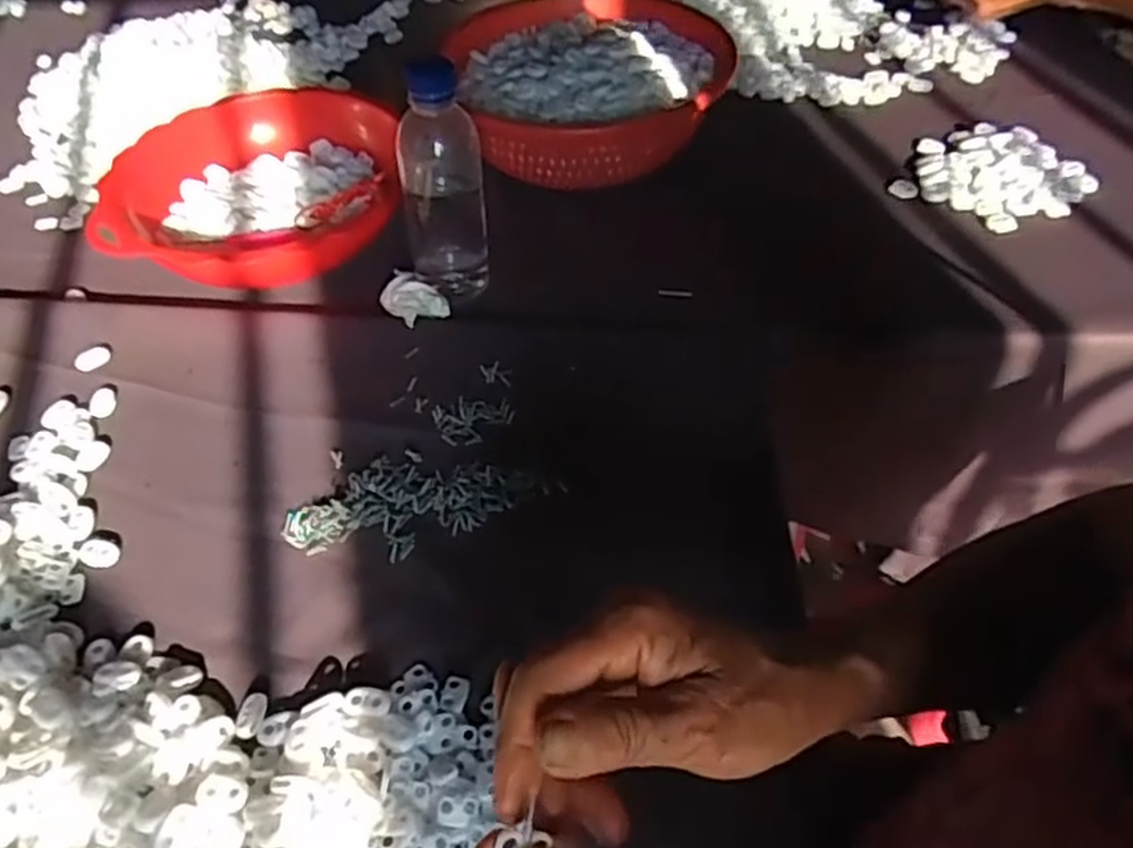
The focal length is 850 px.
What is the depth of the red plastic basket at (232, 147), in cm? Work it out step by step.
Edge pixels: (99, 189), (400, 189)
True span ≈ 24.8 cm
Span in the image = 400 - 99 = 301 px
Distance = focal length * true span / span in the image = 850 * 24.8 / 301 = 70.0 cm
